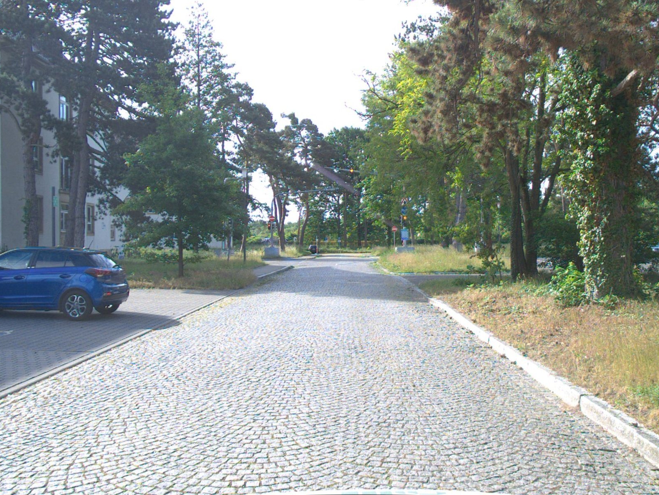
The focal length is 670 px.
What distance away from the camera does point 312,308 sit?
1604 centimetres

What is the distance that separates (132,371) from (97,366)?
1.08m

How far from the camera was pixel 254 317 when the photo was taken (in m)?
14.6

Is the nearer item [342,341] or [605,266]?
[342,341]

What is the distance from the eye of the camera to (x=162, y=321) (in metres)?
14.9

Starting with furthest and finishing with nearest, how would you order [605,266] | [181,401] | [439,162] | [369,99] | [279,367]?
[369,99] → [439,162] → [605,266] → [279,367] → [181,401]

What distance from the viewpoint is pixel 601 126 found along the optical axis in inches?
444

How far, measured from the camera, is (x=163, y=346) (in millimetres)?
10698

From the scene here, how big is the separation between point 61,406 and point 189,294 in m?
15.8

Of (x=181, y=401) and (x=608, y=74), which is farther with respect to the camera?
(x=608, y=74)

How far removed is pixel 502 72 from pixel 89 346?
777 cm

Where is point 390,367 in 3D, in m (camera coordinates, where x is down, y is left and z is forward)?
(1.43, -0.76, 8.33)

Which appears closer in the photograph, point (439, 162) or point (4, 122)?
point (439, 162)

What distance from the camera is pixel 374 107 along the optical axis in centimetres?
2397

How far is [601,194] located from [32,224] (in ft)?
99.1

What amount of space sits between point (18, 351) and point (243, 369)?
452 centimetres

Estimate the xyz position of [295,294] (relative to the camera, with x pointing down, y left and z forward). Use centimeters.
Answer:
(140, 107, 2103)

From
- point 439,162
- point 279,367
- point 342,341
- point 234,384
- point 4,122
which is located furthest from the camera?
point 4,122

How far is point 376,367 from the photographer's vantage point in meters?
8.49

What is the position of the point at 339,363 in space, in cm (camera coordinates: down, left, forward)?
(143, -13, 860)

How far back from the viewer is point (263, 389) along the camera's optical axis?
281 inches

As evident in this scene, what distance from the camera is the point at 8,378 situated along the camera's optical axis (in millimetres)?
8619

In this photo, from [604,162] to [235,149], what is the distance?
6051 cm
